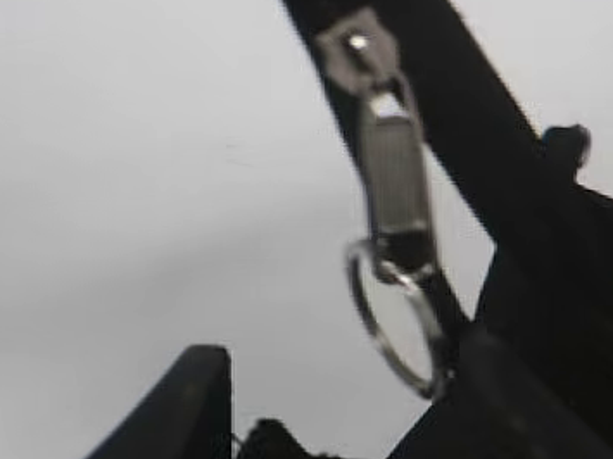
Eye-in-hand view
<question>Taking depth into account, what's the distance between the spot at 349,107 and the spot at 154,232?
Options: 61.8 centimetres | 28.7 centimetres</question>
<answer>28.7 centimetres</answer>
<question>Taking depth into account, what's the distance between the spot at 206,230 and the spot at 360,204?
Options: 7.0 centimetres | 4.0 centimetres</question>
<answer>7.0 centimetres</answer>
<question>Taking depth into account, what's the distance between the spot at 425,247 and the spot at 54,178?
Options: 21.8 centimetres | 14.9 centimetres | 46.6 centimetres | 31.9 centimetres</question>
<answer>31.9 centimetres</answer>
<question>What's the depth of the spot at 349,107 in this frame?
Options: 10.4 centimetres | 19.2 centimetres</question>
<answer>10.4 centimetres</answer>
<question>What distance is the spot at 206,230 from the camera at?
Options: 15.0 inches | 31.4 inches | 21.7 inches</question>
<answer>15.0 inches</answer>
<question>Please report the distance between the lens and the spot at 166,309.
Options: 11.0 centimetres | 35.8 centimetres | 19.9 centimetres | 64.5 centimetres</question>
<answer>35.8 centimetres</answer>
